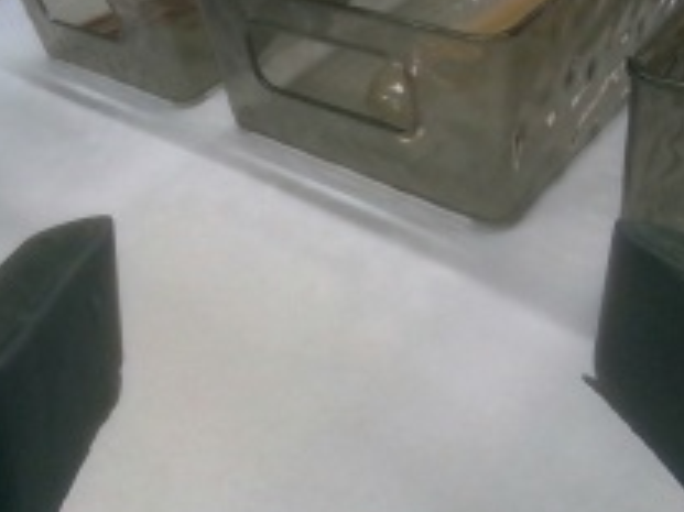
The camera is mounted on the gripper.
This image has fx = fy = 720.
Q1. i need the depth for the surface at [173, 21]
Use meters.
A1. 0.329 meters

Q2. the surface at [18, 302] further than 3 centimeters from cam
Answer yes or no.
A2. yes

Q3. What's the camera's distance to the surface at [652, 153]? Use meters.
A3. 0.193 meters

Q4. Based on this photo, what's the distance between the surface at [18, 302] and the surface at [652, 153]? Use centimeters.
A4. 17.0 centimeters

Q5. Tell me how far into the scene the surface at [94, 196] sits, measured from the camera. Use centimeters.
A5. 31.7 centimeters

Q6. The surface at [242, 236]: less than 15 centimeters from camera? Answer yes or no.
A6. no

